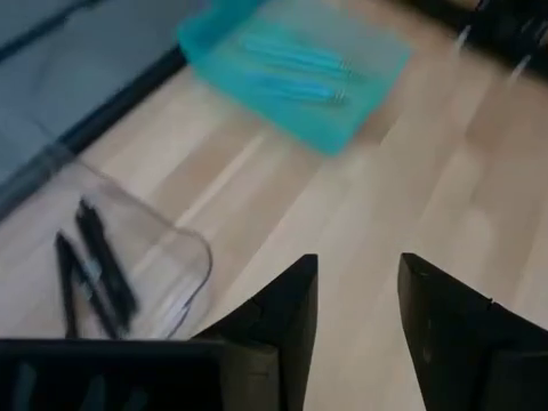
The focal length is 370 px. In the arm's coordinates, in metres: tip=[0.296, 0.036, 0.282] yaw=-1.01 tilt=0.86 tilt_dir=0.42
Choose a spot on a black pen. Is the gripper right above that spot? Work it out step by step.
Black pen: pixel (65, 250)
Going straight down, the gripper lands at: (286, 371)
Gap right in the image ≈ -0.236 m
Gap up in the image ≈ 0.110 m
Image right, in the arm's axes = (cos(yaw), sin(yaw)) = (cos(-1.01), sin(-1.01)) = (0.532, -0.847)
Image up, in the arm's axes = (-sin(yaw), cos(yaw)) = (0.847, 0.532)
Move = gap right * image right + gap up * image up = -0.236 * (0.532, -0.847) + 0.110 * (0.847, 0.532) = (-0.032, 0.258) m
Target = tip + move = (0.296, 0.036) + (-0.032, 0.258) = (0.264, 0.294) m
Length of the move = sqrt((-0.032)^2 + 0.258^2) = 0.260 m
Lined up (within 0.02 m)? 0.260 >= 0.02, so no
